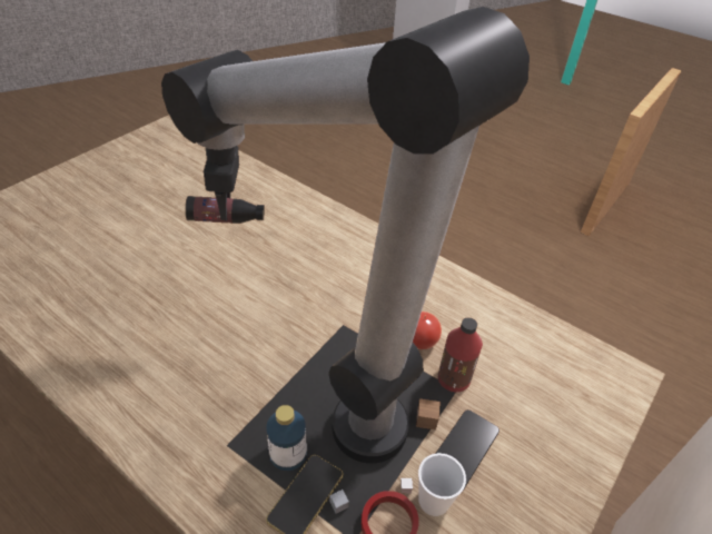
> How much further away from here is the point at 306,207 than the phone at 470,442?
0.50 m.
> How much further away from here is the point at 134,340 than the bottle at 286,438?
0.26 m.
> How much further away from here is the point at 453,223 than the point at 416,333?
1.35 m.
> How much further away from here is the point at 582,217 than the point at 207,90?
1.78 m.
> what is distance between the point at 134,340 and the point at 207,90
0.63 m.
> Distance of the point at 45,426 from the lens?
1.72 m.
> The point at 306,207 is how far from the bottle at 286,438?
0.77 m.
